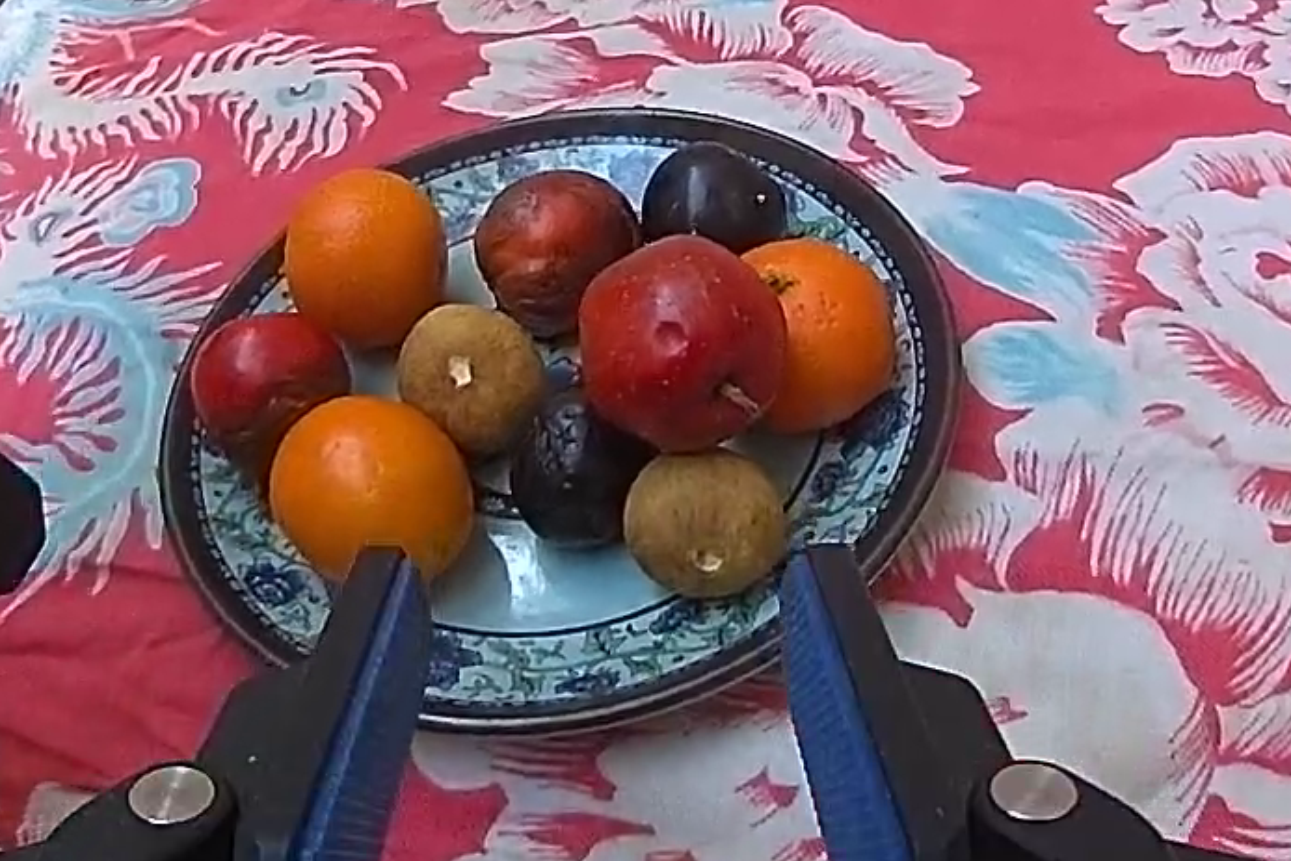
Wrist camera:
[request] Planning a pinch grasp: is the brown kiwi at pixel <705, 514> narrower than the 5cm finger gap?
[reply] yes
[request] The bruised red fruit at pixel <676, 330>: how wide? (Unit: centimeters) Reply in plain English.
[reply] 3.0cm or so.
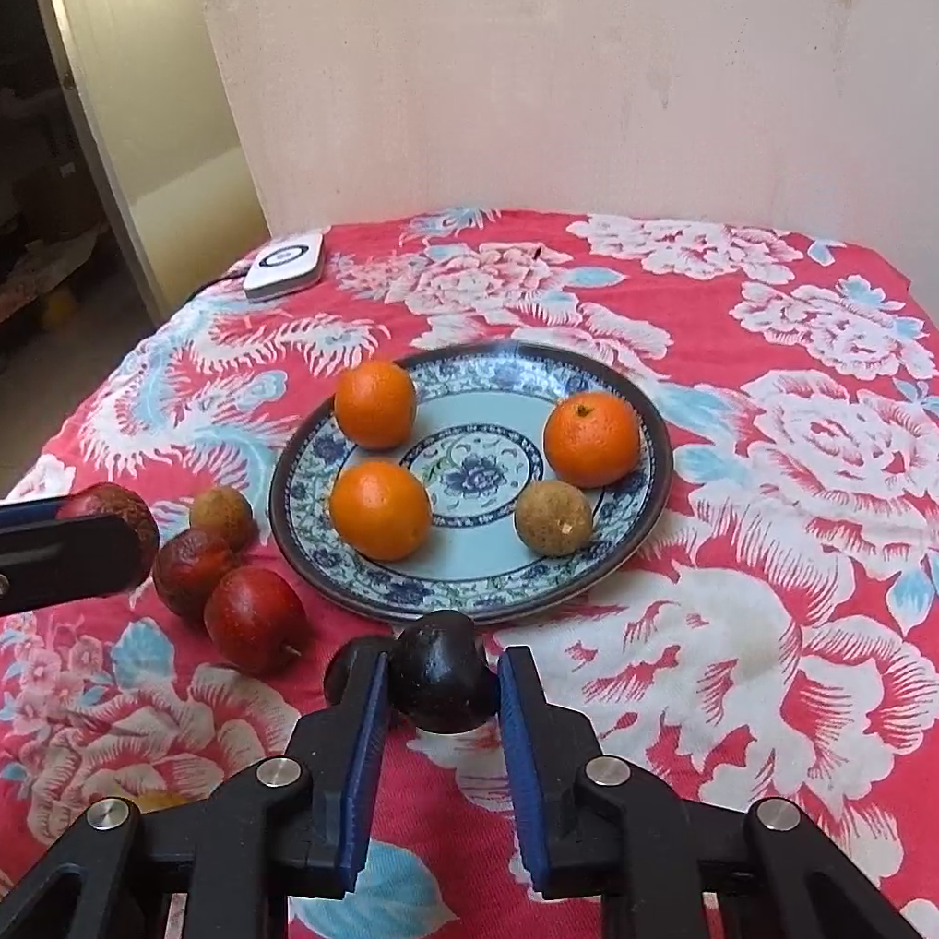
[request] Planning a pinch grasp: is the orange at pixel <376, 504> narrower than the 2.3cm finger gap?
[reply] no
